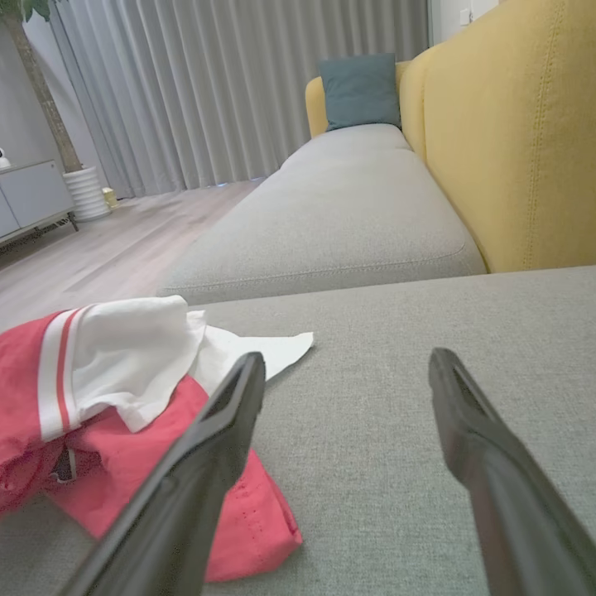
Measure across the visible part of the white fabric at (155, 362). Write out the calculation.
Real size ≈ 18.0 cm
Endpoints: (39, 374), (309, 347)
Size in pixels = √((309 - 39)² + (374 - 347)²) = 271 px
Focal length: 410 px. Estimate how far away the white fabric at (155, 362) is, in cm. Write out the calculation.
Distance from the camera = focal length · real size / size in pixels = 410 · 18.0 / 271 = 27.2 cm
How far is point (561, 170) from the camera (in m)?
0.485
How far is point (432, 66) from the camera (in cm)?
120.6
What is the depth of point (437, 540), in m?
0.187
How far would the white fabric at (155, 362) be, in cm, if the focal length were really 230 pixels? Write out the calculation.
Distance from the camera = focal length · real size / size in pixels = 230 · 18.0 / 271 = 15.3 cm
